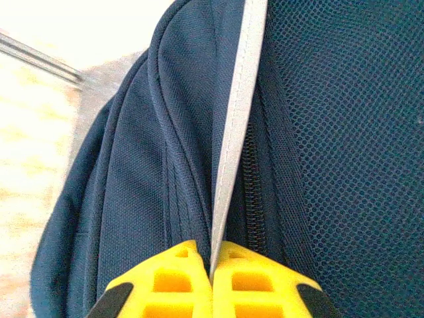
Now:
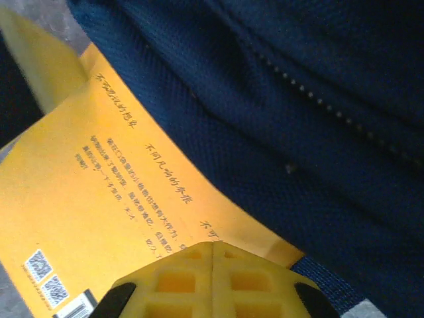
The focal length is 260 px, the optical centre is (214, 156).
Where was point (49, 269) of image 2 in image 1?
out of view
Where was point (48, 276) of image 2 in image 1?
out of view
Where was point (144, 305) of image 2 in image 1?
on the gripper
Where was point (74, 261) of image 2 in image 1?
out of view
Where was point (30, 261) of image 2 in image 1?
out of view
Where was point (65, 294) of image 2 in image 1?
out of view
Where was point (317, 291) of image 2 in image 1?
on the gripper
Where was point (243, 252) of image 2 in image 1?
on the gripper
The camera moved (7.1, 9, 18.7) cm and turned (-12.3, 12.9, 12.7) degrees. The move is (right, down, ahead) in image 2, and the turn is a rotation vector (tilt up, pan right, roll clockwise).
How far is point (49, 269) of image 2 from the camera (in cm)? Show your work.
In image 1: out of view, so can't triangulate
Depth by eye ≈ 14.6 cm
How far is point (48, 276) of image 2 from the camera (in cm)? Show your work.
In image 1: out of view, so can't triangulate
Depth by eye ≈ 14.8 cm
